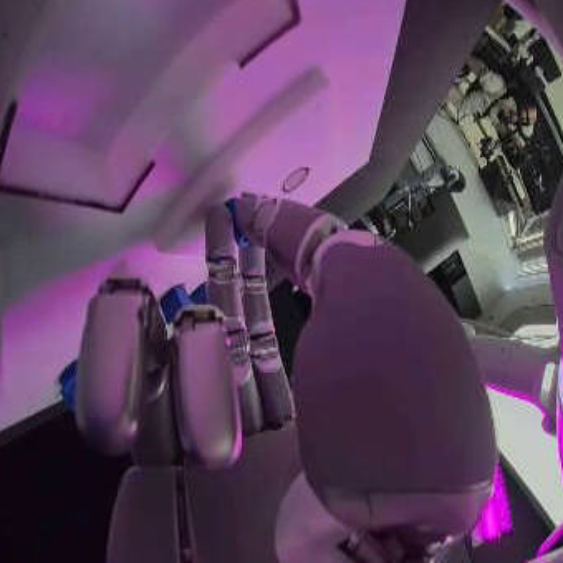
Compute the depth of the point at <154, 197> in camera coordinates.
=> 9.0 centimetres
Using depth, how far is the point at <212, 148> from the point at <433, 196>?
=> 155.6 centimetres
Now determine: the point at <433, 196> or the point at <212, 148>, which is farther from the camera?
=> The point at <433, 196>
Let me know the depth of the point at <409, 138>.
=> 25.3 centimetres
